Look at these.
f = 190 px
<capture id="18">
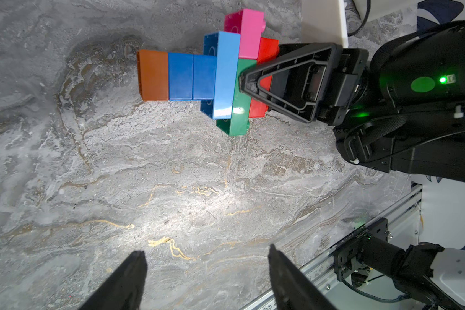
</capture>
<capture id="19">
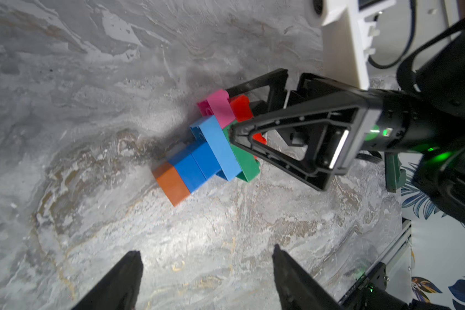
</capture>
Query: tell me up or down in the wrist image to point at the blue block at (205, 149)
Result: up
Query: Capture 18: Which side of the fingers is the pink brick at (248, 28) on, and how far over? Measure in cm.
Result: right by 3.3cm
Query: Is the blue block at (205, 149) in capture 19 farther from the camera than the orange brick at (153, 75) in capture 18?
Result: yes
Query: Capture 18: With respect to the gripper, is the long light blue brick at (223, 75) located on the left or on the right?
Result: right
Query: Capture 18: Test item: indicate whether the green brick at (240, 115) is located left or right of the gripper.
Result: right
